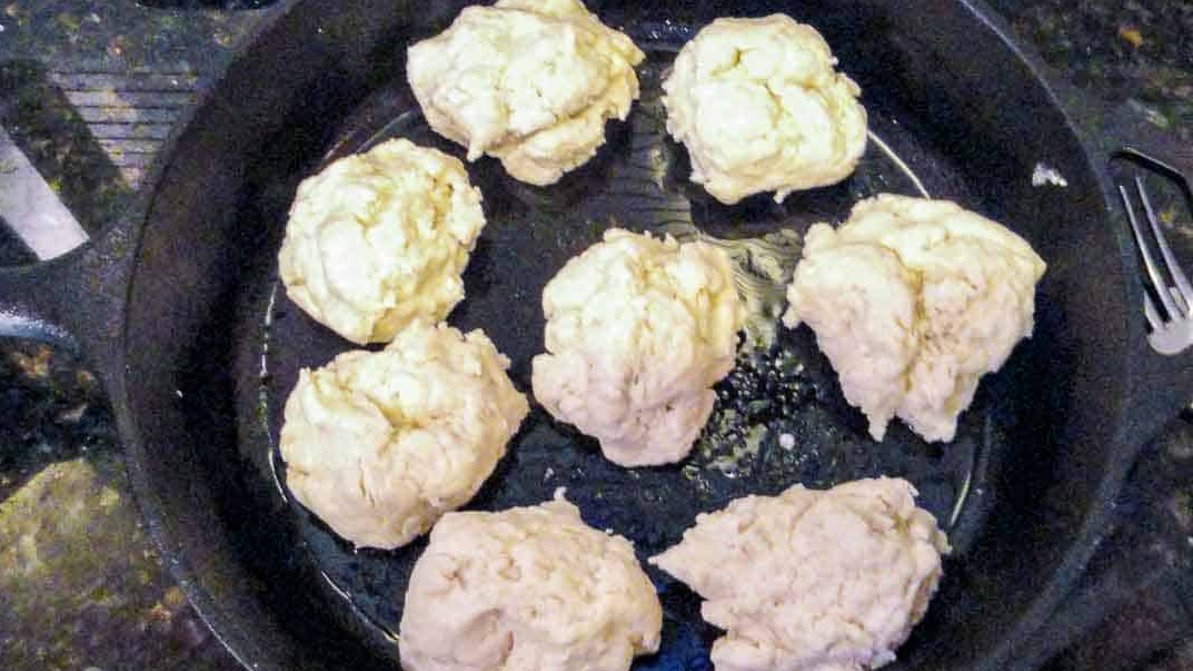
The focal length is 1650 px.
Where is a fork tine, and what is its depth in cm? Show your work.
Location: (1149, 262)
Endpoints: (1120, 186), (1172, 317)
Apparent size = sqrt((1172 - 1120)^2 + (317 - 186)^2) = 141 px
Physical size: about 4.6 cm
Distance from the camera = focal length * physical size / apparent size = 1650 * 4.6 / 141 = 53.8 cm
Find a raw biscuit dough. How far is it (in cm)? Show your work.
Location: (808, 584)
Endpoints: (707, 622), (945, 536)
Apparent size = sqrt((945 - 707)^2 + (622 - 536)^2) = 253 px
Physical size: about 7.9 cm
Distance from the camera = focal length * physical size / apparent size = 1650 * 7.9 / 253 = 51.5 cm
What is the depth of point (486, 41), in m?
0.57
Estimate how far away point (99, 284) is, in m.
0.51
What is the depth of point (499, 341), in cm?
57.5
